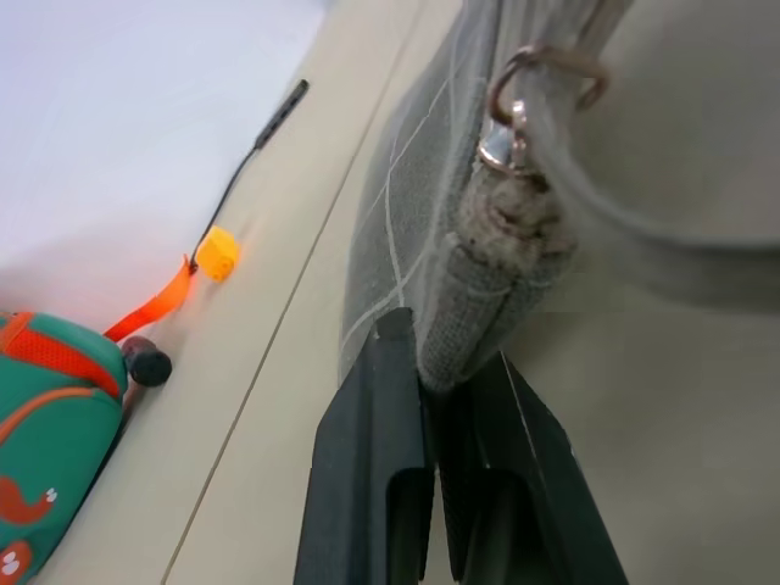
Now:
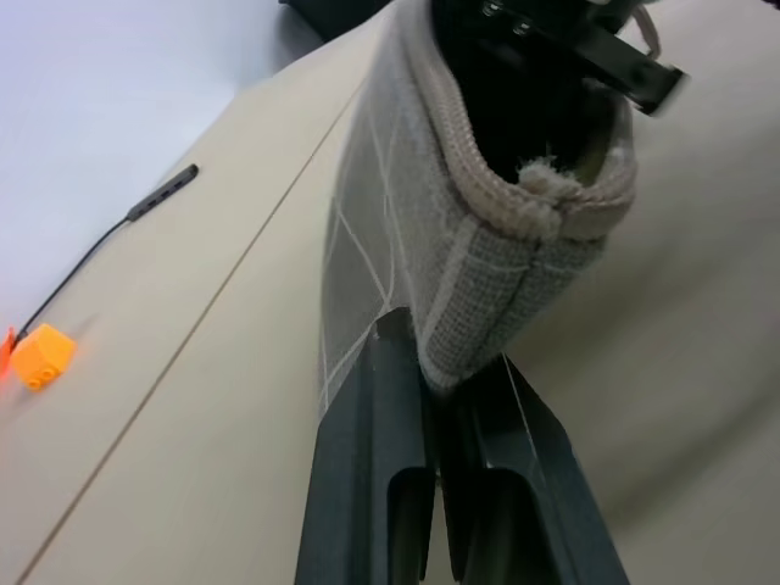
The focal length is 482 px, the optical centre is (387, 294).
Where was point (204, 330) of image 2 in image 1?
[351, 183]
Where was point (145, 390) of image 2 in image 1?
[311, 244]
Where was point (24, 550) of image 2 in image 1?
[245, 376]
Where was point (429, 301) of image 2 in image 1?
moved
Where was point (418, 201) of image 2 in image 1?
moved
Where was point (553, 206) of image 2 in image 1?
on the gripper
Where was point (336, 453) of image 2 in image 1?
on the gripper
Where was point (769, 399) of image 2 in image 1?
out of view
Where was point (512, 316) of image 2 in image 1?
on the gripper
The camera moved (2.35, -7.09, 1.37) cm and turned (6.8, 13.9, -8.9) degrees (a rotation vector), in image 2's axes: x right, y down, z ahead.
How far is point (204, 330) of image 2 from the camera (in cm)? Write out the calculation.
Same point in image 1: (351, 183)
Lens distortion: small
Corrected for the turn = (351, 183) rotated by (-6.8, -13.9, 8.9) degrees = (245, 225)
Shift in y = 225 − 330 = -105 px
Pixels from centre = 225 − 294 = -69 px
Depth = (focal length × move down − pixels from centre × move ahead) ÷ shift = (482 × (-7.09) − (-69) × 1.37) ÷ (-105) = (-3417.38 − (-94.53)) ÷ (-105) = -3322.85 ÷ (-105) = 31.6 cm
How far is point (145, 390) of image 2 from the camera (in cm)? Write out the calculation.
Same point in image 1: (311, 244)
Lens distortion: small
Corrected for the turn = (311, 244) rotated by (-6.8, -13.9, 8.9) degrees = (190, 279)
Shift in y = 279 − 390 = -111 px
Pixels from centre = 279 − 294 = -15 px
Depth = (focal length × move down − pixels from centre × move ahead) ÷ shift = (482 × (-7.09) − (-15) × 1.37) ÷ (-111) = (-3417.38 − (-20.55)) ÷ (-111) = -3396.83 ÷ (-111) = 30.6 cm
